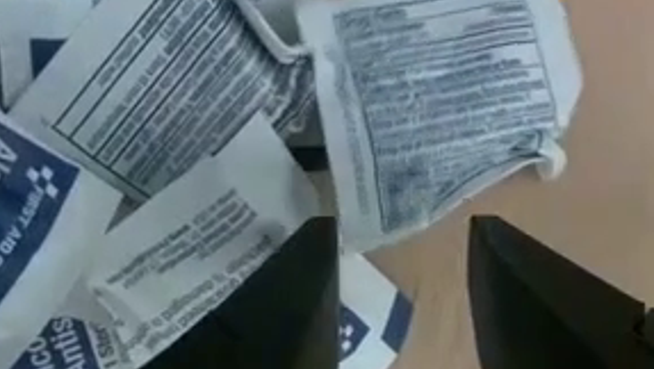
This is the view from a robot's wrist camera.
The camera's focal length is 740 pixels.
<question>Which lies at a shorter distance from the camera: pixel (x=625, y=140) or pixel (x=146, y=335)?</question>
<answer>pixel (x=146, y=335)</answer>
<question>Depth estimate for pixel (x=39, y=14), please. Use cm.</question>
<answer>about 11.6 cm</answer>
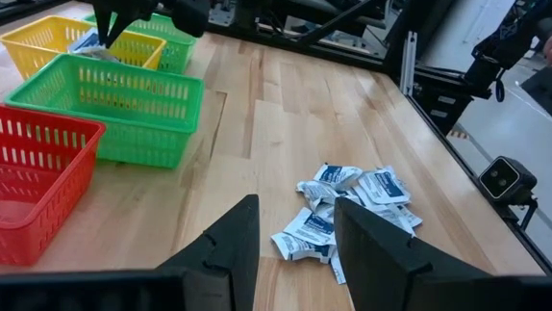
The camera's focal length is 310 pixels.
<question>Which lies at a shorter distance from the camera: pixel (x=51, y=24) or pixel (x=430, y=3)?</question>
<answer>pixel (x=51, y=24)</answer>
<question>Depth estimate for pixel (x=171, y=70), please. Use cm.</question>
<answer>about 49.7 cm</answer>
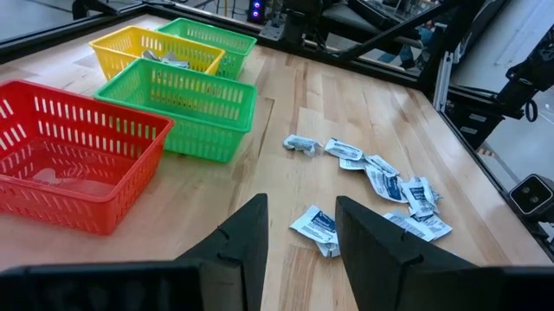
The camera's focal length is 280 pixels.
<question>Which lies at a shorter distance from the camera: pixel (x=414, y=245) or pixel (x=126, y=80)?</question>
<answer>pixel (x=414, y=245)</answer>
<question>Depth estimate for pixel (x=41, y=49), please. Use cm.</question>
<answer>about 45.0 cm</answer>
